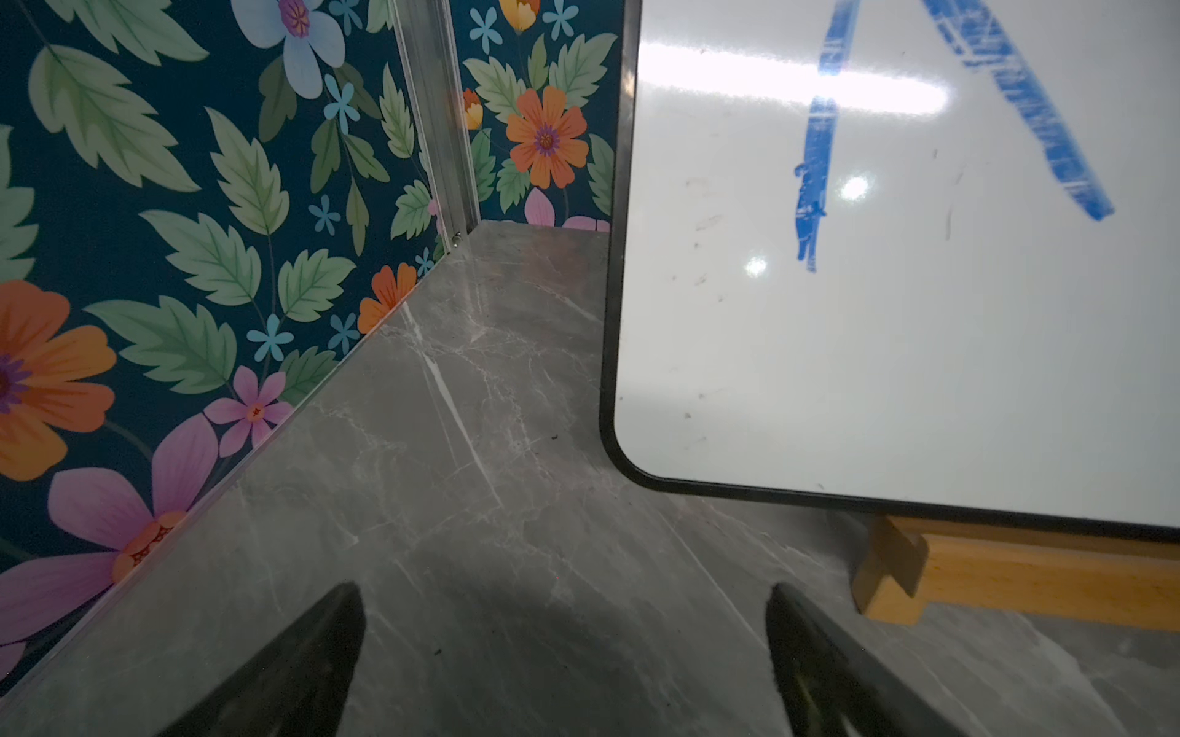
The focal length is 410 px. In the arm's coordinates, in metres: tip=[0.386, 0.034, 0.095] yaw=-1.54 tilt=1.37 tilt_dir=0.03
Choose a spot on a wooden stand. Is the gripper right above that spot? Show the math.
Wooden stand: pixel (1021, 580)
Going straight down, the gripper lands at: (575, 718)
Gap right in the image ≈ 0.134 m
Gap up in the image ≈ 0.015 m
Image right, in the arm's axes = (cos(yaw), sin(yaw)) = (cos(-1.54), sin(-1.54)) = (0.031, -1.000)
Image up, in the arm's axes = (-sin(yaw), cos(yaw)) = (1.000, 0.031)
Move = gap right × image right + gap up × image up = 0.134 × (0.031, -1.000) + 0.015 × (1.000, 0.031) = (0.019, -0.134) m
Target = tip + move = (0.386, 0.034) + (0.019, -0.134) = (0.405, -0.100) m
Length of the move = √(0.019² + (-0.134)²) = 0.135 m
Lined up (within 0.02 m)? 0.135 ≥ 0.02, so no
